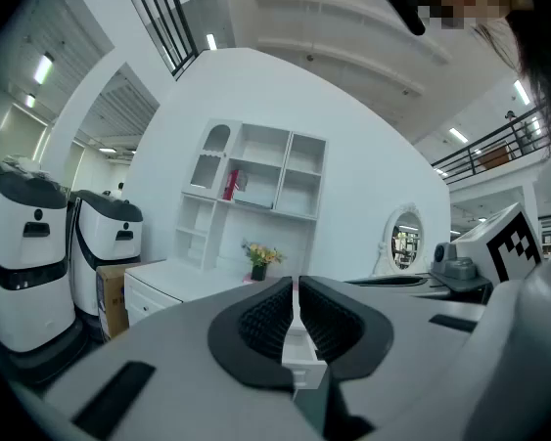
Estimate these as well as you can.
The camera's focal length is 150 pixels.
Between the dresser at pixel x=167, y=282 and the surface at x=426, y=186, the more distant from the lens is the surface at x=426, y=186.
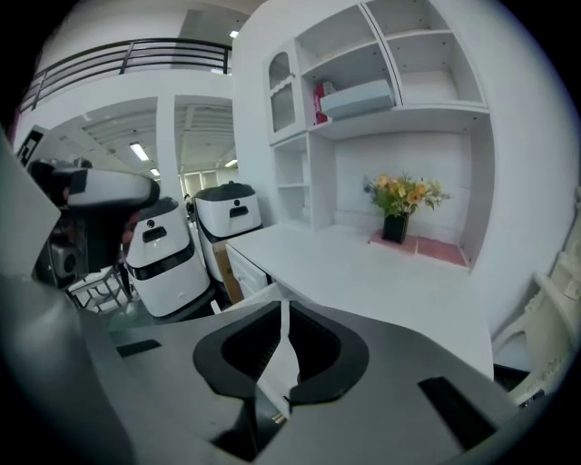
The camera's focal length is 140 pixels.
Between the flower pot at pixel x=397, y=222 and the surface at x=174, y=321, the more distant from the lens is the surface at x=174, y=321.
